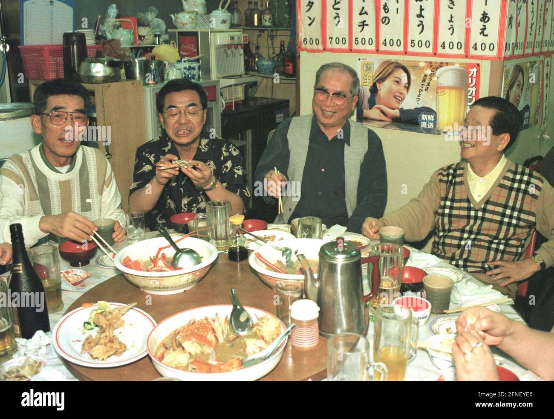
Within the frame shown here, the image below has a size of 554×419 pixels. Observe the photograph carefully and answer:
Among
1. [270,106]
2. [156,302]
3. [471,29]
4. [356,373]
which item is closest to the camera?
[356,373]

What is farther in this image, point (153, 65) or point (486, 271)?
point (153, 65)

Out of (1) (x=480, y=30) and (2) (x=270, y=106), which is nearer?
(1) (x=480, y=30)

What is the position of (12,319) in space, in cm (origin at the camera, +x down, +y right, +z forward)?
(32, -76, 146)

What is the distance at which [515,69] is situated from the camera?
3.04 metres

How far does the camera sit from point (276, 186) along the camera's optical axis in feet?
8.52

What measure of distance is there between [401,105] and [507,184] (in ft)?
3.48

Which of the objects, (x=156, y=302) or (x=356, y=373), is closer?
(x=356, y=373)

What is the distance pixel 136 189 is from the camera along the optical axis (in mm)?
2879

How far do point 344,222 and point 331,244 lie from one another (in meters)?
1.64

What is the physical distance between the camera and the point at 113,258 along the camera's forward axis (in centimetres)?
201

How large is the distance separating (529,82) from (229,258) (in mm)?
2359

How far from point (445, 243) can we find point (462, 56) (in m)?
1.17

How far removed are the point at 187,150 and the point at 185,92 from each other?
332 millimetres

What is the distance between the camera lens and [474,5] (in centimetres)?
289

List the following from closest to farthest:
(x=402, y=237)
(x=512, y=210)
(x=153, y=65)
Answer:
(x=402, y=237)
(x=512, y=210)
(x=153, y=65)

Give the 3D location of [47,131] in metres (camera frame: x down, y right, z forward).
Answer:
(-0.38, -1.11, 2.45)

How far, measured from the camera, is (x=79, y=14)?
15.8 ft

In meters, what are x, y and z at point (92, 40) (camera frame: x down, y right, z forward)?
(-1.46, -1.59, 4.40)

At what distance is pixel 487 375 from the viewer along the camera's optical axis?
1195mm

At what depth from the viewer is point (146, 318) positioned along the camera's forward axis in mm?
1587

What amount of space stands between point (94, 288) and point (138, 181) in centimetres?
119

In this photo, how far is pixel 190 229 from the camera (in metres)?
2.25
